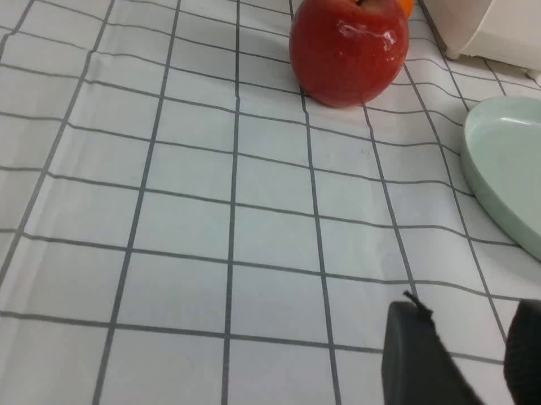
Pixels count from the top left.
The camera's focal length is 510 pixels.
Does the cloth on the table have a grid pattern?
Yes, dark lines on white.

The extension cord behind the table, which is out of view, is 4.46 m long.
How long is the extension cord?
The extension cord is 4.46 m long.

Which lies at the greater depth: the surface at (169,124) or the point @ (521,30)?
point @ (521,30)

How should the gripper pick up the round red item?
Grip its sides gently to avoid bruising.

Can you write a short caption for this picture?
A shiny red fruit and a pale green dish sit on a checked white tablecloth.

